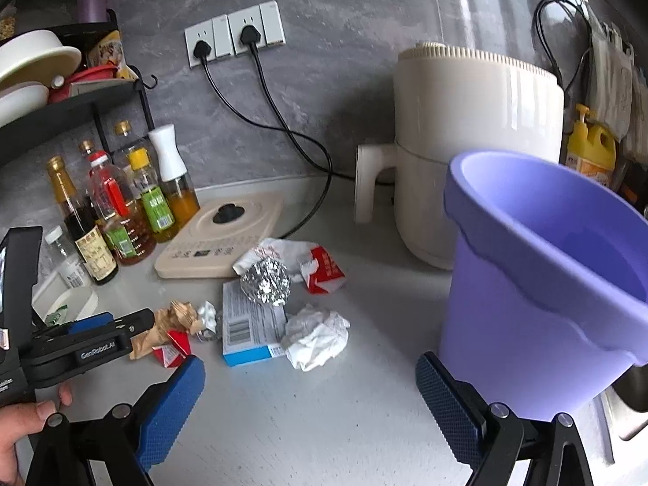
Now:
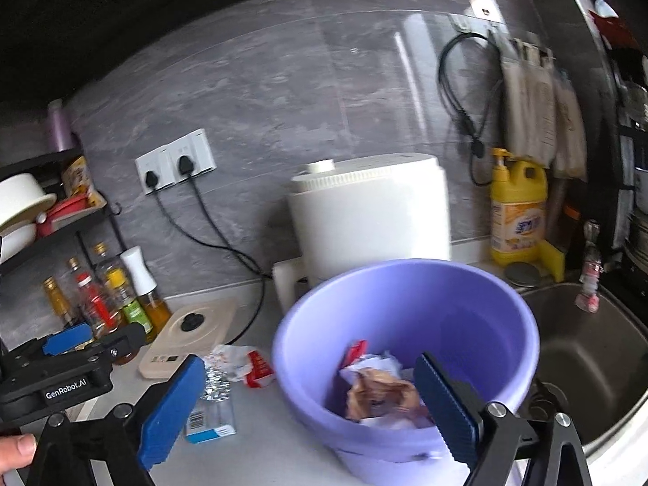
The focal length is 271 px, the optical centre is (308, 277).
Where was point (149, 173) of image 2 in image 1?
[199, 43]
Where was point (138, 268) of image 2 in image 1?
[168, 148]
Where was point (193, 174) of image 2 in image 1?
[256, 46]
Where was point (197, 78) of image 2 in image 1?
out of view
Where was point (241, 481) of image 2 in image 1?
[306, 426]
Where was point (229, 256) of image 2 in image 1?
[284, 143]
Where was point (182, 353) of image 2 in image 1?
[214, 248]
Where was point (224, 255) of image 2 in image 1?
[277, 141]
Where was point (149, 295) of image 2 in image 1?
[175, 183]
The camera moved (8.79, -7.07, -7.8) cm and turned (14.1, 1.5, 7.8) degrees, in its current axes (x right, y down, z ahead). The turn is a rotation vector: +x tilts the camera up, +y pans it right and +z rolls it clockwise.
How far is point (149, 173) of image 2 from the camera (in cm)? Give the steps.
In image 1: (199, 43)
Lens distortion: too large to triangulate
Estimated depth ≈ 45.6 cm
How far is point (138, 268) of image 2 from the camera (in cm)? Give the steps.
In image 1: (168, 148)
Lens distortion: too large to triangulate
Estimated depth ≈ 50.0 cm
